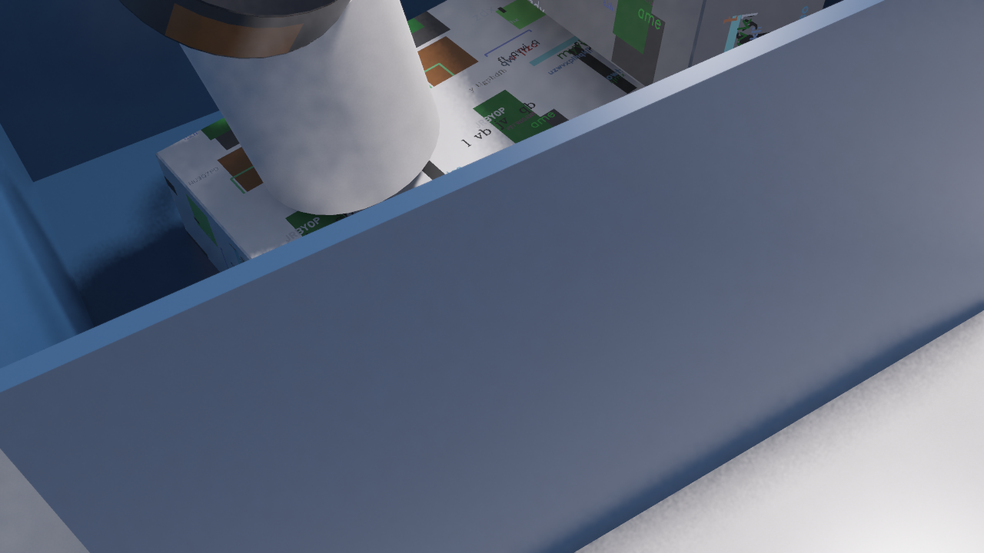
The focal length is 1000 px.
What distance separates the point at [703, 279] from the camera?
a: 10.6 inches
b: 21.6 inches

a

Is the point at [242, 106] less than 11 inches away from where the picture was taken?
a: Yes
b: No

b

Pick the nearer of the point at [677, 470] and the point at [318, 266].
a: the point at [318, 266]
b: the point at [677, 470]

a

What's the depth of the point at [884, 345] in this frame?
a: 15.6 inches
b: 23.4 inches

a

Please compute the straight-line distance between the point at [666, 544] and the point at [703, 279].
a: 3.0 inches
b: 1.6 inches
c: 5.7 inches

c

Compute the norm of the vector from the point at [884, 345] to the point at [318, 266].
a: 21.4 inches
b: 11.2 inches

b

